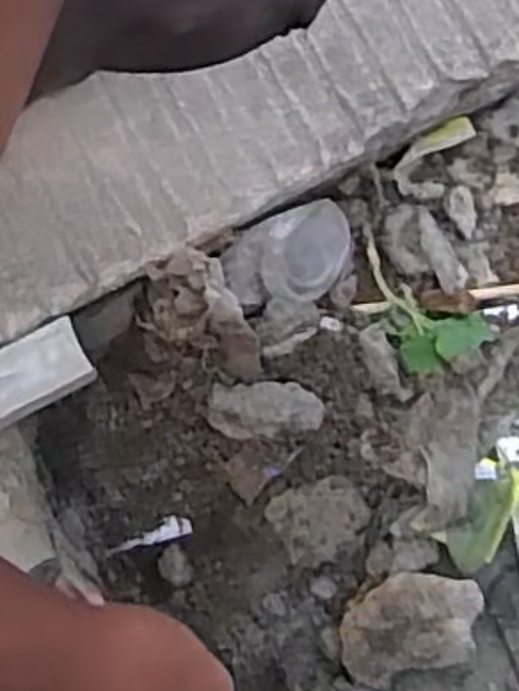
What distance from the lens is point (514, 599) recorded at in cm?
53.9

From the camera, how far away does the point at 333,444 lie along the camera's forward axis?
539 millimetres

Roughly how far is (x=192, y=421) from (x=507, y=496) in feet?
0.54

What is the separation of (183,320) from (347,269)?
0.366 feet

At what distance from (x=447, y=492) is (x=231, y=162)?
195 millimetres

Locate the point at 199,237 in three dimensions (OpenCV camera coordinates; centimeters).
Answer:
(-3.0, -5.4, 49.4)

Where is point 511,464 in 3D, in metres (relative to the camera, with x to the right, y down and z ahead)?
(0.128, 0.060, 0.538)

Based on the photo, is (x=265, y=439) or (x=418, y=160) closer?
(x=265, y=439)

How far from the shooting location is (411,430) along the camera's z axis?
52.8cm

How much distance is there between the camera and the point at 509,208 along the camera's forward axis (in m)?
0.59

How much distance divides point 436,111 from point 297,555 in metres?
0.24

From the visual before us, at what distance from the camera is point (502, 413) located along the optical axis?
0.53m

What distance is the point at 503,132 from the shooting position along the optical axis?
591mm

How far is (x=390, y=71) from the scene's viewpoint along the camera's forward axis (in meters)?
0.52

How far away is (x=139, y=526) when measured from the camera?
543mm

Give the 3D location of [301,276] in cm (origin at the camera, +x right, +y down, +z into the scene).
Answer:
(2.1, -3.7, 53.0)

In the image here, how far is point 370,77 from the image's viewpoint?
1.696 feet

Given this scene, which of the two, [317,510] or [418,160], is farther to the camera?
[418,160]

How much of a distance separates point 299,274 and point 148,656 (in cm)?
23.6

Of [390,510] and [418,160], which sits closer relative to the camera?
[390,510]

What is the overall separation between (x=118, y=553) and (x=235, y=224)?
18.8 centimetres
